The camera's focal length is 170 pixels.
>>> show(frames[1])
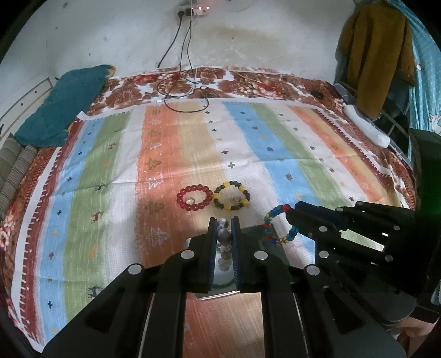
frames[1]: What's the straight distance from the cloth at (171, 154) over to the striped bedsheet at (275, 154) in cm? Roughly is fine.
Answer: about 29 centimetres
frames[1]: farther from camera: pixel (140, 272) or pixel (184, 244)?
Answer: pixel (184, 244)
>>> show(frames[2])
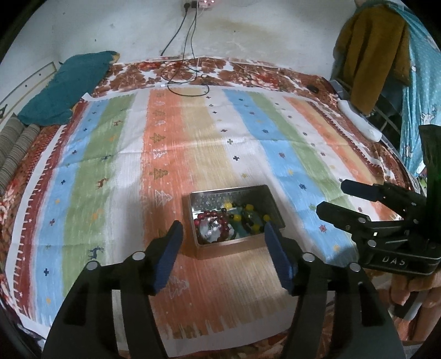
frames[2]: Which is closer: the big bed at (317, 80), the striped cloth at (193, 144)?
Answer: the striped cloth
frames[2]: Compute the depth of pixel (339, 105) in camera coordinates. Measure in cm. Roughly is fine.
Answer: about 90 centimetres
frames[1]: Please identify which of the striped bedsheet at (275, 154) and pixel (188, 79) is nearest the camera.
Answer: the striped bedsheet at (275, 154)
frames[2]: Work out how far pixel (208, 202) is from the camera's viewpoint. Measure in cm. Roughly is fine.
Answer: about 29 centimetres
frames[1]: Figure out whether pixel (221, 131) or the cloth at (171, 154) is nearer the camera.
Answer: the cloth at (171, 154)
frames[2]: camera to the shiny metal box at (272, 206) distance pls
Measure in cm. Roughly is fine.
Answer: about 28 centimetres
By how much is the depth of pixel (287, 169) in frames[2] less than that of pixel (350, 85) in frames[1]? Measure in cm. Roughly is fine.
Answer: 43 centimetres
